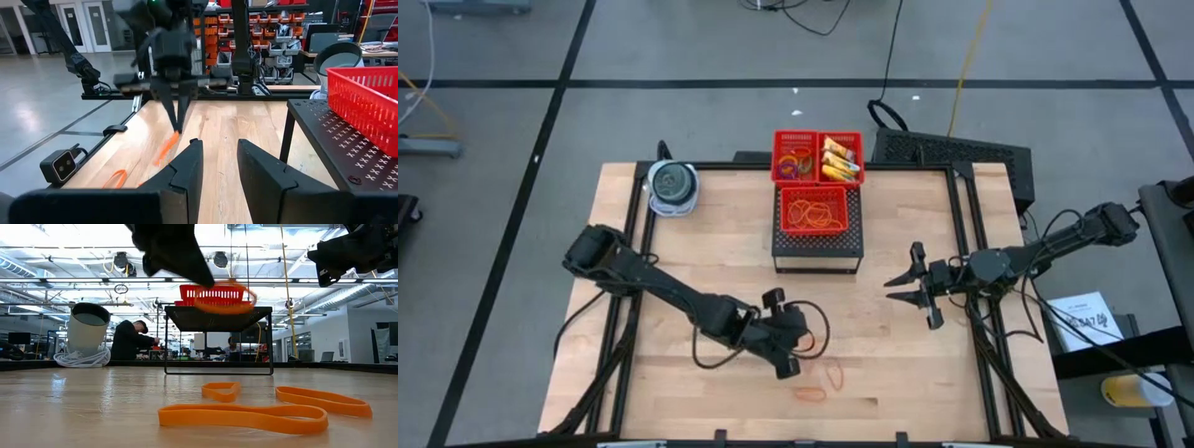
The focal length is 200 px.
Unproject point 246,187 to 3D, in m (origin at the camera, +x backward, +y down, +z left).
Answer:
(-0.088, 0.033, -0.021)

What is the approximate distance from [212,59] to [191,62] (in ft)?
8.019

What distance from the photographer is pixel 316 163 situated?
39.3 centimetres

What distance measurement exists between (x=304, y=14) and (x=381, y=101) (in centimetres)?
217.5

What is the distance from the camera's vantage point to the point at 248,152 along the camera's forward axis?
0.087 meters

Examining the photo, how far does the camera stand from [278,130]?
0.514m

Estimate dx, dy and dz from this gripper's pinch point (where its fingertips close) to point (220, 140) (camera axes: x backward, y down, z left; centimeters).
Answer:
(-37.7, 4.7, -4.0)

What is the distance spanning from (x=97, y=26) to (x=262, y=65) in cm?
458.0

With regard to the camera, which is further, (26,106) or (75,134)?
(26,106)

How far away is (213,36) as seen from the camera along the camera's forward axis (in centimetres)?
251.9

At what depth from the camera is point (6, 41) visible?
5.050 meters

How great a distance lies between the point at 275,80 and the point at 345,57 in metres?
1.694

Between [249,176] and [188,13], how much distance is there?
32.2 cm

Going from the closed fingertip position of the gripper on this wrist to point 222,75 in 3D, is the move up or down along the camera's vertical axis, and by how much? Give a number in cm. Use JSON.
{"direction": "up", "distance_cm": 7.7}

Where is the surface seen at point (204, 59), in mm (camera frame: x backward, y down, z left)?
(-2709, -713, -58)

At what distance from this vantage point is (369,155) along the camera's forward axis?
0.642 feet

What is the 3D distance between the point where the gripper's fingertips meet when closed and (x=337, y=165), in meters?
0.144

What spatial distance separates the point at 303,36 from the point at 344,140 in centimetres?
223.5

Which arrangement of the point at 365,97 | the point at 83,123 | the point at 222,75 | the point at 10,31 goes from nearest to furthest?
the point at 365,97 → the point at 222,75 → the point at 83,123 → the point at 10,31

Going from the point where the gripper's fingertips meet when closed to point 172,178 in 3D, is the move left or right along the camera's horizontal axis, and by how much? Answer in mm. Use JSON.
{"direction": "left", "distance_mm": 19}

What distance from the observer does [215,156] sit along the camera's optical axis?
0.426m

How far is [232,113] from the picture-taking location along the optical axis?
625 millimetres

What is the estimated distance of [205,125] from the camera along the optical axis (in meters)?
0.560

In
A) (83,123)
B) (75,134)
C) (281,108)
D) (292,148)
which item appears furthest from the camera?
(83,123)

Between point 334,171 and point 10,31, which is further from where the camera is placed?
point 10,31

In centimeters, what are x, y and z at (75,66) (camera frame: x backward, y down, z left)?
(-72.6, -17.0, 44.9)

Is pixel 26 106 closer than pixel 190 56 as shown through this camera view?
No
